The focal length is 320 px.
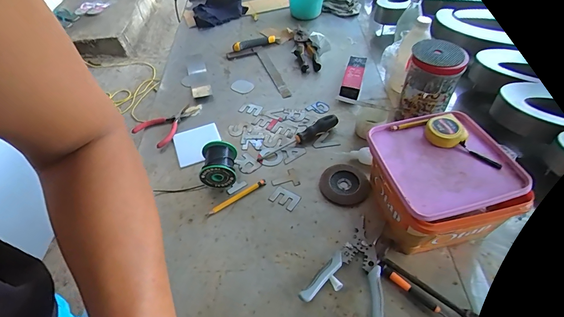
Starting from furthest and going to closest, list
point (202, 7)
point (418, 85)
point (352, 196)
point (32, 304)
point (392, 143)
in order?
point (202, 7), point (418, 85), point (352, 196), point (392, 143), point (32, 304)

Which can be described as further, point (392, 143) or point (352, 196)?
point (352, 196)

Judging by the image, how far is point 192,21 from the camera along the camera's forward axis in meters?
1.035

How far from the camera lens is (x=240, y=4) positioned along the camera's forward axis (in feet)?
3.713

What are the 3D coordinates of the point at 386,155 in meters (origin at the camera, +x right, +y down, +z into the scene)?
(0.171, -0.005, 0.521)

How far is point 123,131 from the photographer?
0.953 feet

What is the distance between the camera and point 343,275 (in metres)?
0.517

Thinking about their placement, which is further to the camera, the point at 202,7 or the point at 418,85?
the point at 202,7

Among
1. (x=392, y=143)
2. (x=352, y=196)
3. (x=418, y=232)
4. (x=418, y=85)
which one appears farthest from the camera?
(x=418, y=85)

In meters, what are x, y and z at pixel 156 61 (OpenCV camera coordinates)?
(-0.902, -0.697, 2.290)

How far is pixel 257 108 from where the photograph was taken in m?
0.793

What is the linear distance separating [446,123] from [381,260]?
0.832 feet

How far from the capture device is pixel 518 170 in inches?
19.09

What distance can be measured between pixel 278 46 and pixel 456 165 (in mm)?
652

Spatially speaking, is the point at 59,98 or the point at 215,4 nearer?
the point at 59,98

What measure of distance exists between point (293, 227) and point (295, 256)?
0.056m

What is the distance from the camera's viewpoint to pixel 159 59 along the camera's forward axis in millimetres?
2302

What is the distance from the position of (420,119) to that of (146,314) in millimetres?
511

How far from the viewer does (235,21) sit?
1056 millimetres

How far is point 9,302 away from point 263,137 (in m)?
0.551

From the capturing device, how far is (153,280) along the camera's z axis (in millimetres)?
253

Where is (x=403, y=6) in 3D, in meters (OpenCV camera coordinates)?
(0.386, -0.484, 1.014)

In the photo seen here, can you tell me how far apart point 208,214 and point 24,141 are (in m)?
0.383
